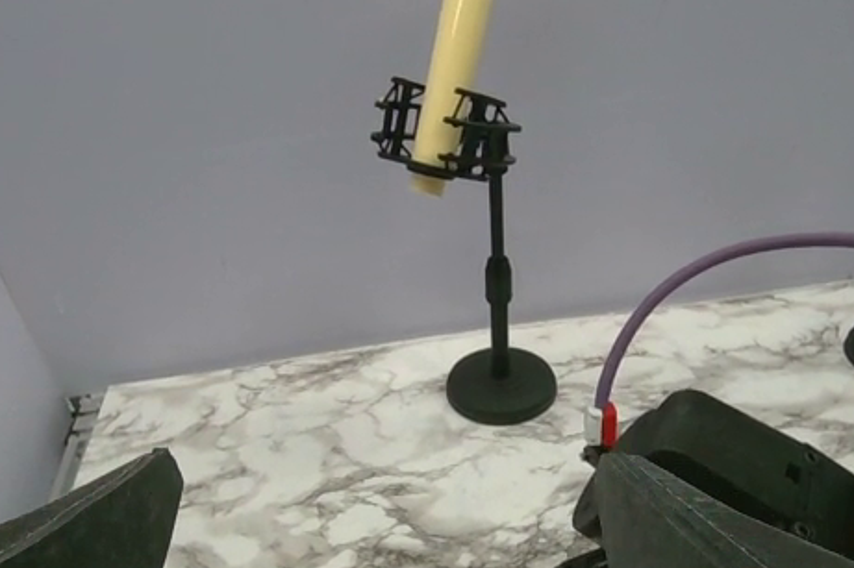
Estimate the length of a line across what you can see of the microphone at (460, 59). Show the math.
Actual size ~ 3.2 cm
Opposite edges: (432, 52), (477, 64)
Apparent size = sqrt((477 - 432)**2 + (64 - 52)**2) = 47 px
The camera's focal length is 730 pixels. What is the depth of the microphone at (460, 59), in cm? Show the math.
Depth = focal length * actual size / apparent size = 730 * 3.2 / 47 = 49.7 cm
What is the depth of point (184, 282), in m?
0.746
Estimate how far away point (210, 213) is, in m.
0.706
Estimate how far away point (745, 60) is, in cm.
68.2
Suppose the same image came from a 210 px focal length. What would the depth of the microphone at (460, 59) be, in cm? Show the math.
Depth = focal length * actual size / apparent size = 210 * 3.2 / 47 = 14.3 cm
